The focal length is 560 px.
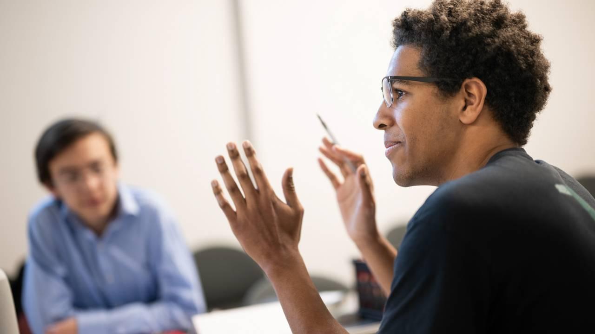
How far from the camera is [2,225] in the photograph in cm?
346

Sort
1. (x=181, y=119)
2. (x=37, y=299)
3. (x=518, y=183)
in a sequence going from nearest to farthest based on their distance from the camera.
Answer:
(x=518, y=183) < (x=37, y=299) < (x=181, y=119)

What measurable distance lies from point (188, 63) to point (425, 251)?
3.08 meters

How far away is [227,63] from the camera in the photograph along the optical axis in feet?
12.3

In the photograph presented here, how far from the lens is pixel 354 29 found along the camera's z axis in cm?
320

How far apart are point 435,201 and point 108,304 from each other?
201 centimetres

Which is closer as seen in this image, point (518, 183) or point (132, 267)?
point (518, 183)

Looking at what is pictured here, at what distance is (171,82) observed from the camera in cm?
369

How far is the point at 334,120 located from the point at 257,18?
882 millimetres

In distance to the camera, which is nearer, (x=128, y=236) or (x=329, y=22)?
(x=128, y=236)

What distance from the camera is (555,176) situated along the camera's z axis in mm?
1061

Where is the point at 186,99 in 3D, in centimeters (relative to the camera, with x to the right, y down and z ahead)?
(-74, -44, 372)

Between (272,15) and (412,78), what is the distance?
264cm

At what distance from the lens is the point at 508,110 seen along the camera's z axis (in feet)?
3.94

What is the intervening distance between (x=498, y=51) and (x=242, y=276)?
2.39 metres

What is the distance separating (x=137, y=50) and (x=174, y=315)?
194cm

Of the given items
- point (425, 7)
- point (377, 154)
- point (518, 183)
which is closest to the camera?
point (518, 183)

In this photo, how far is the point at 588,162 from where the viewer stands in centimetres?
401

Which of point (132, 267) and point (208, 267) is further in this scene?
point (208, 267)

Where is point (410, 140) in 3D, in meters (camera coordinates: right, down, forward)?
(0.25, -0.06, 1.25)

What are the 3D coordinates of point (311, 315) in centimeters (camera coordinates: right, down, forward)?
(3, 31, 116)

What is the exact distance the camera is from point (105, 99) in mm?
3582

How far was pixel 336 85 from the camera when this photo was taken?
3480mm
